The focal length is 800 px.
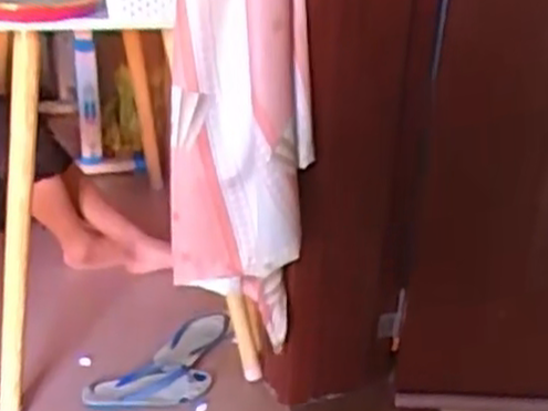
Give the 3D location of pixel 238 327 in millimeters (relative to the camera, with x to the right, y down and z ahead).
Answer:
(-76, 271, 1779)

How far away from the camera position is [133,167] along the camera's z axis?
2483 mm

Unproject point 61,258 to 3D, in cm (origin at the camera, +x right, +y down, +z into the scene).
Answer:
(-48.5, 12.7, 192.3)

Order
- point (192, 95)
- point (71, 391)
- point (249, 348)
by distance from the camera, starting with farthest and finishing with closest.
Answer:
point (249, 348) > point (71, 391) > point (192, 95)

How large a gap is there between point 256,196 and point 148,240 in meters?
0.80

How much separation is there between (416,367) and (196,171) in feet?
2.17

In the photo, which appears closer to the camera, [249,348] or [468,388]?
[468,388]

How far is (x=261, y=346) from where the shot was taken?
1789 millimetres

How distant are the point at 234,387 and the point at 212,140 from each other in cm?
58.8

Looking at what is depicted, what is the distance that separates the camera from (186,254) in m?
1.37

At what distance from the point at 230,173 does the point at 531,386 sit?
0.84 metres

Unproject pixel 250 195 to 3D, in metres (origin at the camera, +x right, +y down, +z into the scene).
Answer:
(-0.034, -0.014, 1.274)

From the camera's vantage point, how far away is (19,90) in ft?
4.53

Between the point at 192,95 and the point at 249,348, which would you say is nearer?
the point at 192,95

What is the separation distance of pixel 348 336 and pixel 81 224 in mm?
716

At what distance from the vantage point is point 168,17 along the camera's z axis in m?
1.28

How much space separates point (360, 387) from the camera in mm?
1712

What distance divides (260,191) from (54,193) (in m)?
0.79

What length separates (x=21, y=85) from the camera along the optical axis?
135.6 centimetres

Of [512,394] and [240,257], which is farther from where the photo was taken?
[512,394]

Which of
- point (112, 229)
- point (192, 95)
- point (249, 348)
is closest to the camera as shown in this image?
point (192, 95)

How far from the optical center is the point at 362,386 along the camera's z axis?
170.3 centimetres

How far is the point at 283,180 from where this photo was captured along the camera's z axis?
4.021ft
